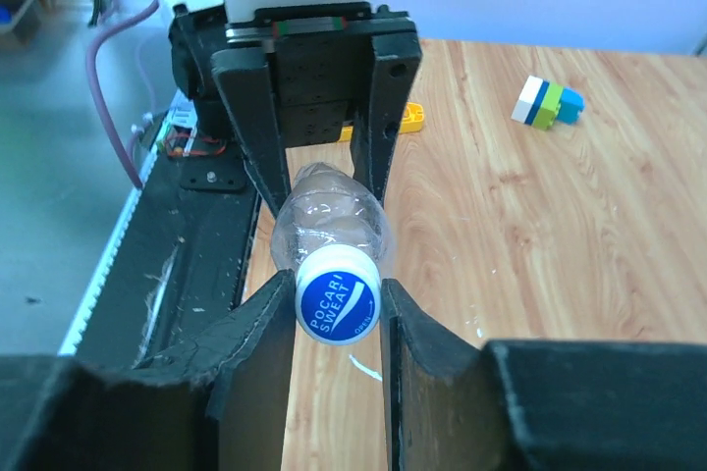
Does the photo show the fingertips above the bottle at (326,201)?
no
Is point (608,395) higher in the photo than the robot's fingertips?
no
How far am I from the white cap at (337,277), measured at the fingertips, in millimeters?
16 mm
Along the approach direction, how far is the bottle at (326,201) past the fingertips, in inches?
1.9 in
